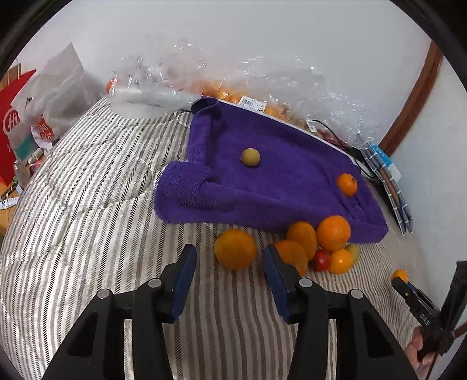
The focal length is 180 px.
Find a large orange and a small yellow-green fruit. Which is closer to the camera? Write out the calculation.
Large orange: at (235, 248), depth ≈ 13.3 cm
Small yellow-green fruit: at (250, 157), depth ≈ 22.4 cm
Depths: 13.3 < 22.4
Closer to the camera: large orange
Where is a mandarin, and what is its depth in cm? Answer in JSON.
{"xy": [346, 184], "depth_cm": 26.4}
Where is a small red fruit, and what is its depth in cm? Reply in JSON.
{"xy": [321, 260], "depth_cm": 16.4}
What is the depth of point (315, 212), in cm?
17.3
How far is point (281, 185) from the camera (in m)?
0.23
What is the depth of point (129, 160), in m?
0.18
